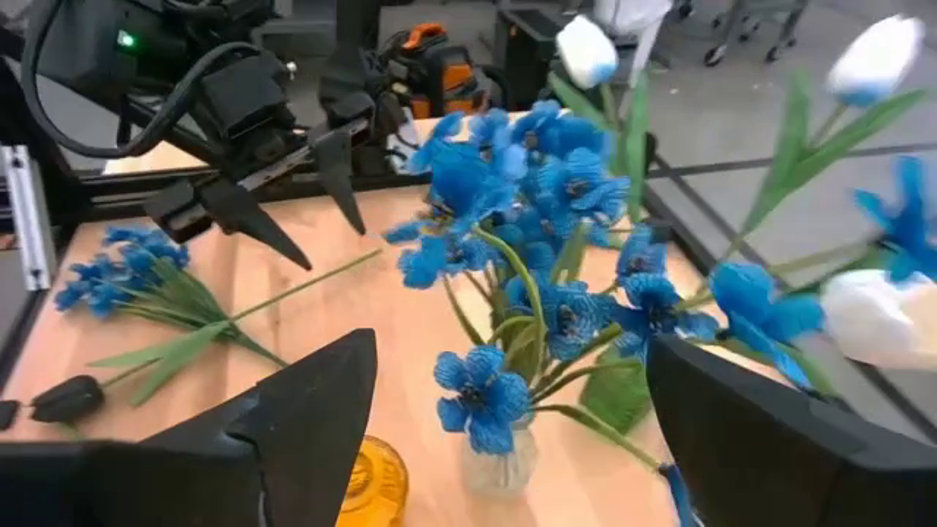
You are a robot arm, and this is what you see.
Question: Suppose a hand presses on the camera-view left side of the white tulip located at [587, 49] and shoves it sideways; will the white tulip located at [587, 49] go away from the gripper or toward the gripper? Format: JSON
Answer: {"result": "away from the gripper"}

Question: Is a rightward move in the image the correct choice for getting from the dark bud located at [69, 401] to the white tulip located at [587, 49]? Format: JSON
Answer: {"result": "yes"}

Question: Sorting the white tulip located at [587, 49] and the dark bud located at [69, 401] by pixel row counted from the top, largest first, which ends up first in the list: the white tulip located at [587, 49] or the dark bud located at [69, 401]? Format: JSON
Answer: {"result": "the dark bud"}

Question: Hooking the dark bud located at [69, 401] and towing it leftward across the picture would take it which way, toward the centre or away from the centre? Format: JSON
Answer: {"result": "away from the centre"}

